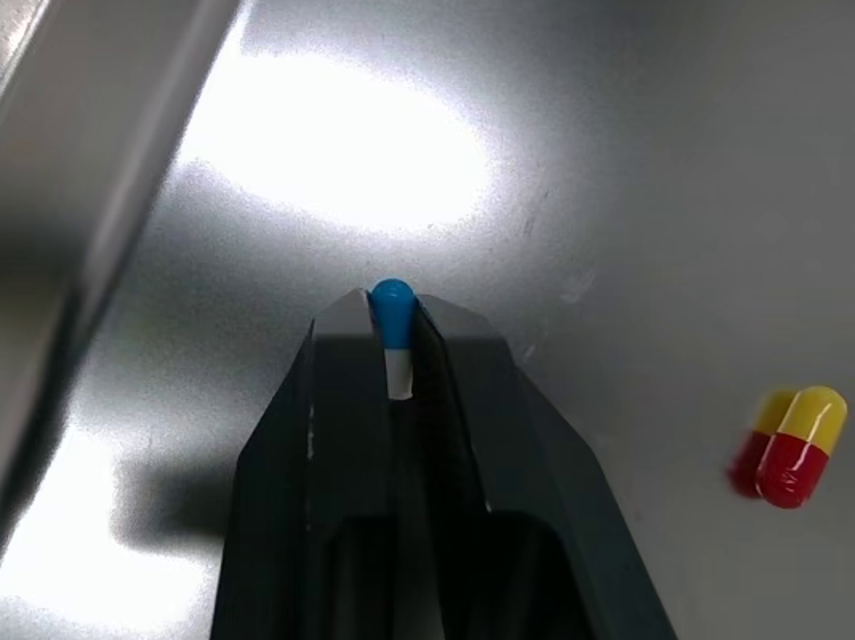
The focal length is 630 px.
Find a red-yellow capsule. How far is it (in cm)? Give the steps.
Pixel: (775, 407)
Opposite edges: (739, 493), (778, 391)
Size in pixels = √((778 - 739)² + (493 - 391)²) = 109 px
Actual size ≈ 1.9 cm
Depth = focal length · actual size / size in pixels = 630 · 1.9 / 109 = 11.0 cm
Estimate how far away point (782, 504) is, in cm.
10.1
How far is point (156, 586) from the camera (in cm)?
9.3
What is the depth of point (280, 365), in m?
0.10
